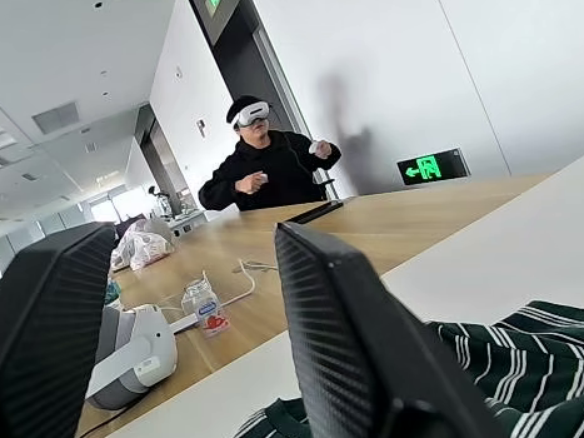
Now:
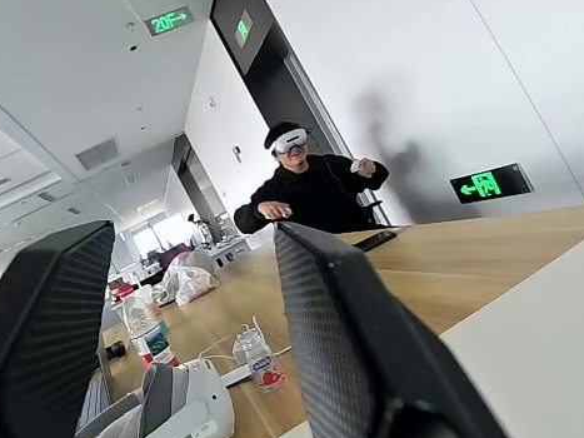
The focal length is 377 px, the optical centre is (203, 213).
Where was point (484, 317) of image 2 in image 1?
[410, 267]
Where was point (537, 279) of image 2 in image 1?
[459, 236]
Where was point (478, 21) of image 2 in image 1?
[435, 8]
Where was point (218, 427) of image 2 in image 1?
[160, 362]
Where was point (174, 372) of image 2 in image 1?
[121, 315]
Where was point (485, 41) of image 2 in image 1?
[440, 28]
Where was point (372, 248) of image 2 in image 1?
[320, 215]
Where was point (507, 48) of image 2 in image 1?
[459, 35]
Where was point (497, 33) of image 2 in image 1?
[451, 20]
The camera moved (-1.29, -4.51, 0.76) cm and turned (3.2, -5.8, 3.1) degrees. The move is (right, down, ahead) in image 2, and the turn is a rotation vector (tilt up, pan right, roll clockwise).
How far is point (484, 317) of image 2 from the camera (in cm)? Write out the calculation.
Same point in image 1: (410, 267)
Lens distortion: small
With the camera's turn undone = (410, 267) rotated by (-3.2, 5.8, -3.1) degrees = (469, 280)
Parallax in y = 280 − 317 = -37 px
Pixels from centre = 280 − 213 = 67 px
Depth = (focal length × move down − pixels from centre × move ahead) / parallax = (377 × (-4.51) − 67 × 0.76) / (-37) = (-1700.27 − 50.92) / (-37) = -1751.19 / (-37) = 47.3 cm
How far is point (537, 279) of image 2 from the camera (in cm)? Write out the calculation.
Same point in image 1: (459, 236)
Lens distortion: small
With the camera's turn undone = (459, 236) rotated by (-3.2, 5.8, -3.1) degrees = (522, 244)
Parallax in y = 244 − 279 = -35 px
Pixels from centre = 244 − 213 = 31 px
Depth = (focal length × move down − pixels from centre × move ahead) / parallax = (377 × (-4.51) − 31 × 0.76) / (-35) = (-1700.27 − 23.56) / (-35) = -1723.83 / (-35) = 49.3 cm
